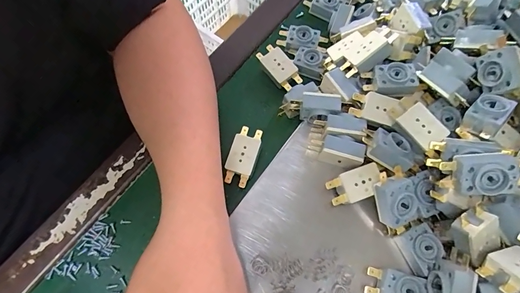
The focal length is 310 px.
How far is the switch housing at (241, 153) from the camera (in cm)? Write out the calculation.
Endpoints: (247, 126), (228, 184)
Actual size ≈ 5.9 cm
Size in pixels = √((247 − 228)² + (184 − 126)²) = 61 px
Depth = focal length × actual size ÷ size in pixels = 310 × 5.9 ÷ 61 = 30.0 cm
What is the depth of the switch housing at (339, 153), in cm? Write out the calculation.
Endpoints: (307, 146), (363, 160)
Actual size ≈ 5.4 cm
Size in pixels = √((363 − 307)² + (160 − 146)²) = 58 px
Depth = focal length × actual size ÷ size in pixels = 310 × 5.4 ÷ 58 = 28.9 cm
